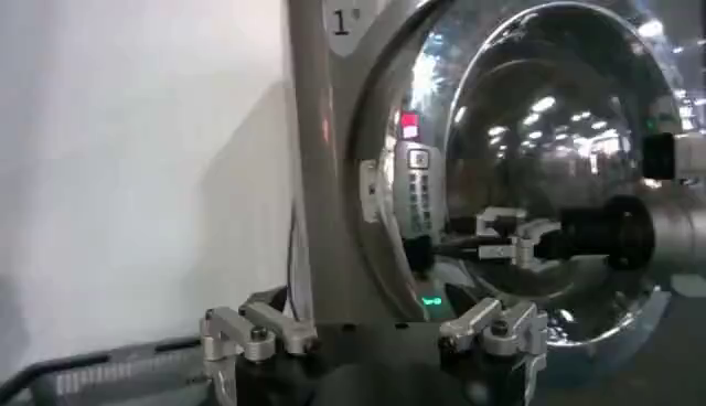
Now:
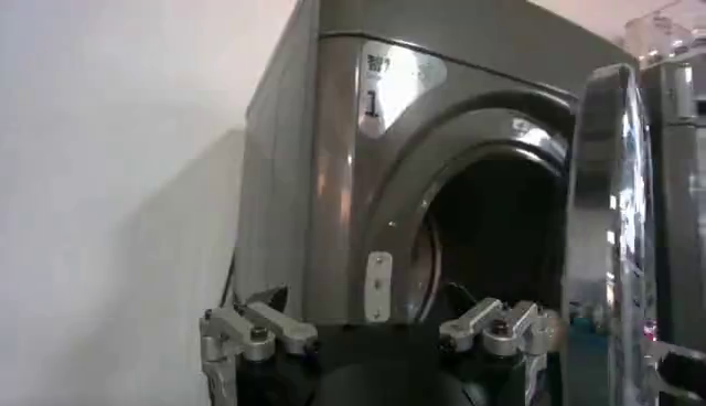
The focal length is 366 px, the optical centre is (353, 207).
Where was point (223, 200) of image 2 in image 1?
[277, 149]
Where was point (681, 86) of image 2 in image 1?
out of view
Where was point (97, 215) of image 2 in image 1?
[180, 178]
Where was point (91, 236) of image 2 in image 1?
[178, 196]
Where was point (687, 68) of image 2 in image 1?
out of view
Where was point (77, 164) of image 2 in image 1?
[156, 139]
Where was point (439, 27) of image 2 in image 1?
out of view
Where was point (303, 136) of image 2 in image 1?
[289, 68]
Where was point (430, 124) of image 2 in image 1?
[404, 29]
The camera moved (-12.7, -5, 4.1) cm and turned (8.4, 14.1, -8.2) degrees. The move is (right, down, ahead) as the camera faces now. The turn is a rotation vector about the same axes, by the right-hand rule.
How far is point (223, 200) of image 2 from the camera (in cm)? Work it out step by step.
In image 1: (277, 149)
Lens distortion: small
With the camera's turn undone = (277, 149) rotated by (-8.4, -14.1, 8.2) degrees = (184, 183)
Parallax in x = 184 - 223 = -39 px
Pixels from centre = 184 - 353 = -169 px
Depth = (focal length × move right - pixels from centre × move ahead) / parallax = (366 × (-12.7) - (-169) × 4.1) / (-39) = (-4648.2 - (-692.9)) / (-39) = -3955.3 / (-39) = 101.4 cm
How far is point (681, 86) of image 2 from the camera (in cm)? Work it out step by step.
In image 1: out of view, so can't triangulate
Estimated depth ≈ 71.5 cm
